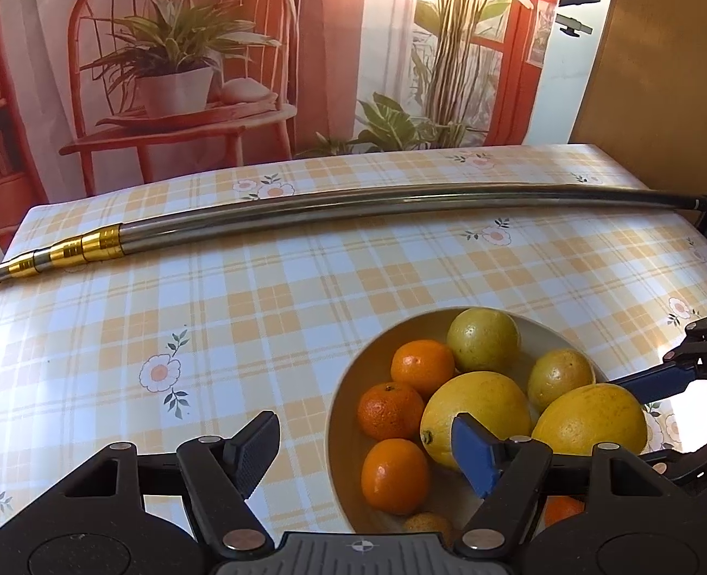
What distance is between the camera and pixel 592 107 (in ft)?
2.01

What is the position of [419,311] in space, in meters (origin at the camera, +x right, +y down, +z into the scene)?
(0.050, 0.018, 0.308)

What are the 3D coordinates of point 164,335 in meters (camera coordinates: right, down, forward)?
(-0.139, 0.033, 0.276)

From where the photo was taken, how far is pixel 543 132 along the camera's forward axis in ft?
2.70

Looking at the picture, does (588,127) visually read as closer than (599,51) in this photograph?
No

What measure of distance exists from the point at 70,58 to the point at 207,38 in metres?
0.26

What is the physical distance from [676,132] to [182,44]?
0.87 m

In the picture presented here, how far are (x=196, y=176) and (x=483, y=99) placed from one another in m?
0.59

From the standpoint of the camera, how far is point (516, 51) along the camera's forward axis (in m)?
0.67

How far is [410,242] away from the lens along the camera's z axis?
1.203ft

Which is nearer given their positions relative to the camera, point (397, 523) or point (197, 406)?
point (397, 523)

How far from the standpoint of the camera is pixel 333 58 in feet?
2.13

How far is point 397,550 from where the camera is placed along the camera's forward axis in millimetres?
53

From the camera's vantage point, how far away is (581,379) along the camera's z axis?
214 mm

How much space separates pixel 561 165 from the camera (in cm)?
53.7

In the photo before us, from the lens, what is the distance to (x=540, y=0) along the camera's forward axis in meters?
0.59

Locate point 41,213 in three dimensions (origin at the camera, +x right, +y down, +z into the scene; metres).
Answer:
(-0.394, -0.103, 0.397)

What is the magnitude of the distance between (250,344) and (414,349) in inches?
4.51

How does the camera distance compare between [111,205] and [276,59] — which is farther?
[276,59]

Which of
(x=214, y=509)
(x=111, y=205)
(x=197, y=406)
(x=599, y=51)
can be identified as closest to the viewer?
(x=214, y=509)

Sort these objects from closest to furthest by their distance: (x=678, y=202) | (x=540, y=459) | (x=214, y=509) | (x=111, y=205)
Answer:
(x=214, y=509)
(x=540, y=459)
(x=111, y=205)
(x=678, y=202)

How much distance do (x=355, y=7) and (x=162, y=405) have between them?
672mm

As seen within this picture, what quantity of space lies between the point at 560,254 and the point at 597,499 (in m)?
0.36
